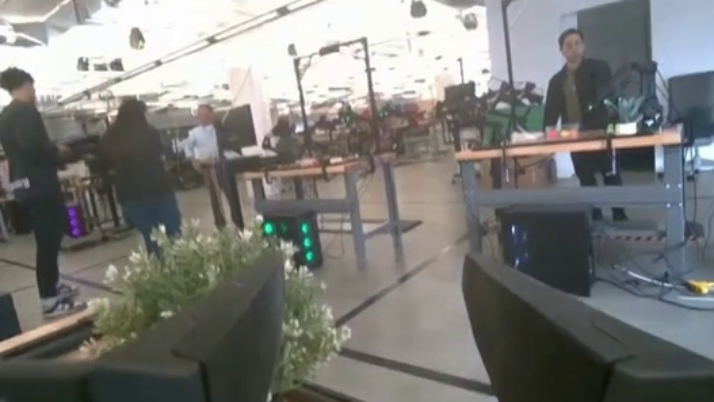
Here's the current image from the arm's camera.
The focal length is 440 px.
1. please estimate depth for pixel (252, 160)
Looks like 383.8 centimeters.
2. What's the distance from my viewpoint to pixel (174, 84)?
It's 399.1 centimeters away.
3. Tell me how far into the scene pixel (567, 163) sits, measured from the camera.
Around 294.8 centimeters.
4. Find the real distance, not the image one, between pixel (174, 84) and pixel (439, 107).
Straight line: 241.8 centimeters.
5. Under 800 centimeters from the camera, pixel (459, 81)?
yes
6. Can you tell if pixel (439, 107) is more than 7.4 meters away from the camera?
no
